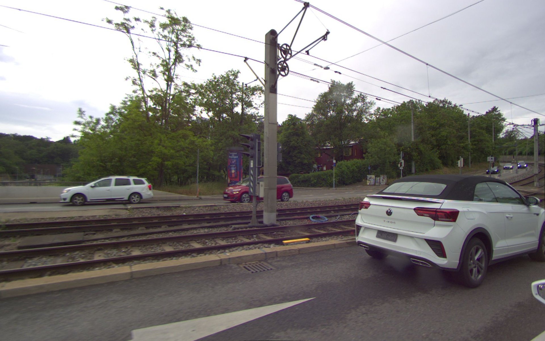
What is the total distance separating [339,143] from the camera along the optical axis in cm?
4732

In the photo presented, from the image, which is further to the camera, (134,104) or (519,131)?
(519,131)

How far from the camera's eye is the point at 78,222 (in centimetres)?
972

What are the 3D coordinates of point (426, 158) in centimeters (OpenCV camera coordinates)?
(2572, -227, 4731)

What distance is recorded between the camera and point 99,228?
8.03m

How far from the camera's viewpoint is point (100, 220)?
9438mm

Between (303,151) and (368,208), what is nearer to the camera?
(368,208)

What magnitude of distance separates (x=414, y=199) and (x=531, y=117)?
3856 centimetres

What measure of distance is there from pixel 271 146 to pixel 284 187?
8.26m

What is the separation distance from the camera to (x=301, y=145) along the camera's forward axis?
47383 mm

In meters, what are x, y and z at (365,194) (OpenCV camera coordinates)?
(1.21, 0.28, 3.72)

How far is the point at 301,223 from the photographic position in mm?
8976

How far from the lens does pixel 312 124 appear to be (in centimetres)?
4988

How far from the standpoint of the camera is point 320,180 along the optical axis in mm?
39727

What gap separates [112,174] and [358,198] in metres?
20.5

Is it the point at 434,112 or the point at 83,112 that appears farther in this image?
the point at 434,112

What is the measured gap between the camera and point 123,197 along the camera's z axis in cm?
1554

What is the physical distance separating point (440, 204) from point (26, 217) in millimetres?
12621

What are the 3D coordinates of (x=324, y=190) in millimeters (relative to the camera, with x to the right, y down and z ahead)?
(5544, 1907, 30884)

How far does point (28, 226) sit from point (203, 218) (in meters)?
5.08

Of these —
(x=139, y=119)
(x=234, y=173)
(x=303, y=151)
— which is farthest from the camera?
(x=303, y=151)

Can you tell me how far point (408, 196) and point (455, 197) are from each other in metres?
0.60

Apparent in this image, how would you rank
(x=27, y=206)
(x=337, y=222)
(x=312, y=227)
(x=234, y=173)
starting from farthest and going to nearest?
(x=234, y=173)
(x=27, y=206)
(x=312, y=227)
(x=337, y=222)
